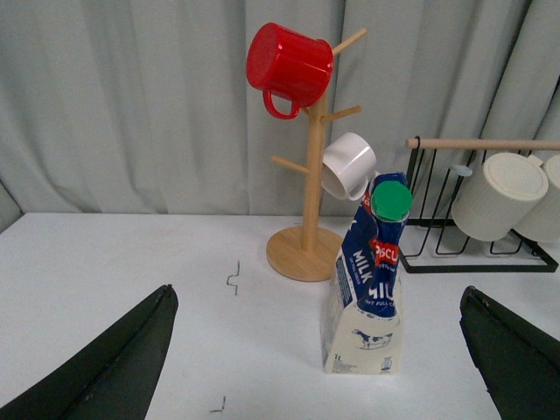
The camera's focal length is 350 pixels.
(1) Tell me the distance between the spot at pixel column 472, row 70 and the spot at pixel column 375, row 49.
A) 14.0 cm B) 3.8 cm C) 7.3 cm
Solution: A
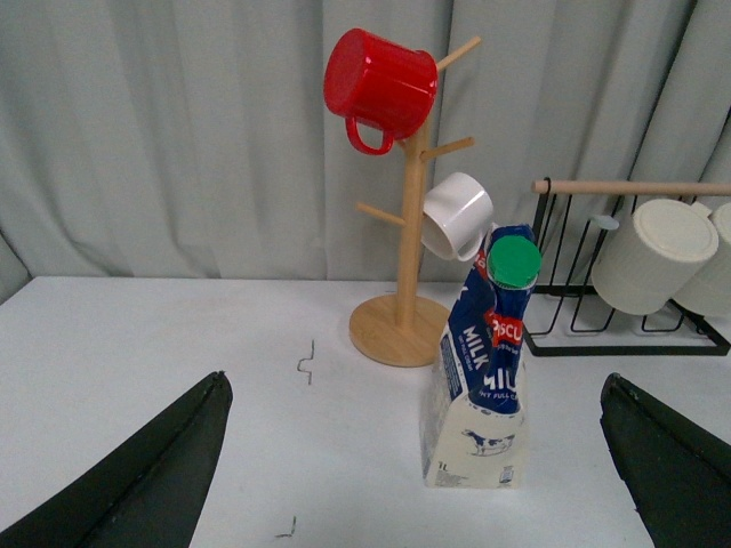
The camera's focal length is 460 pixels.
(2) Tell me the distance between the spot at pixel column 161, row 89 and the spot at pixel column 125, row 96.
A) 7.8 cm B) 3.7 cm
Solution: B
